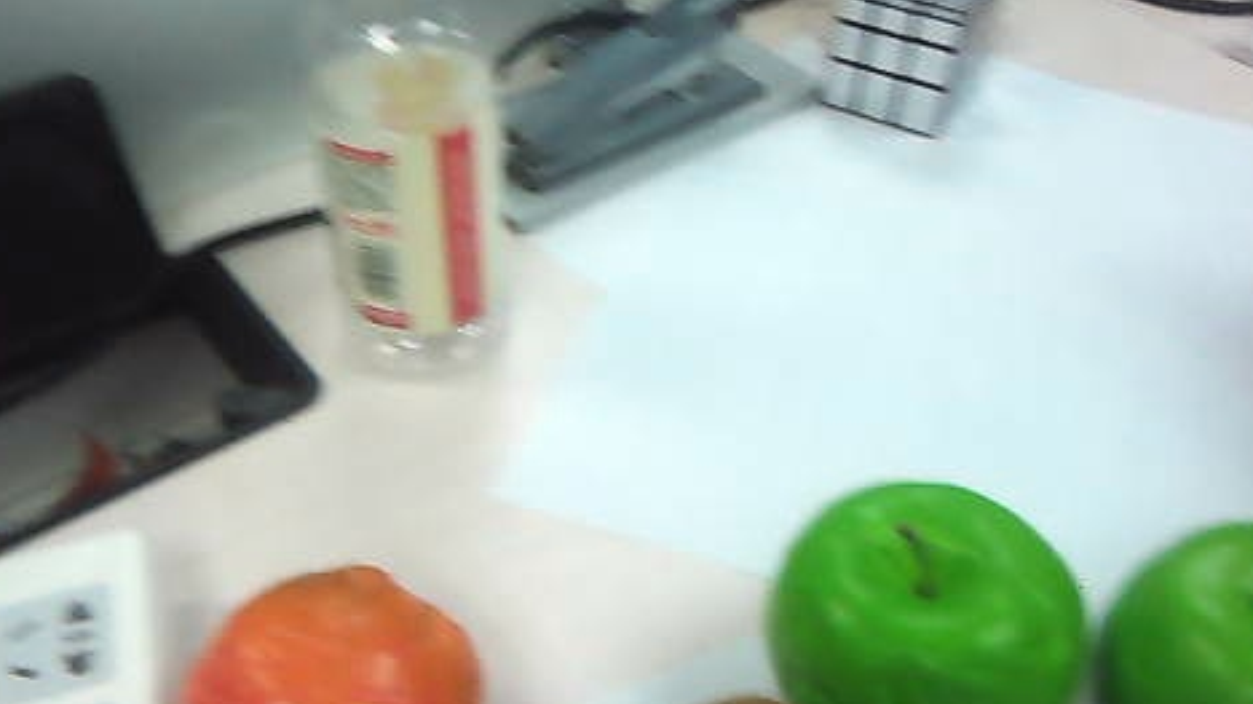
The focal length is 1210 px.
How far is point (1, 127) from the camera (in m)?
0.455
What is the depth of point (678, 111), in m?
0.557
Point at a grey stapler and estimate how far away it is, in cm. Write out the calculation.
Location: (678, 78)
Opposite edges: (603, 38), (663, 158)
Size in pixels = sqrt((663 - 603)^2 + (158 - 38)^2) = 134 px
True size ≈ 6.0 cm
Depth = focal length * true size / size in pixels = 1210 * 6.0 / 134 = 54.2 cm
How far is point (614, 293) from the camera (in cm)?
48.7
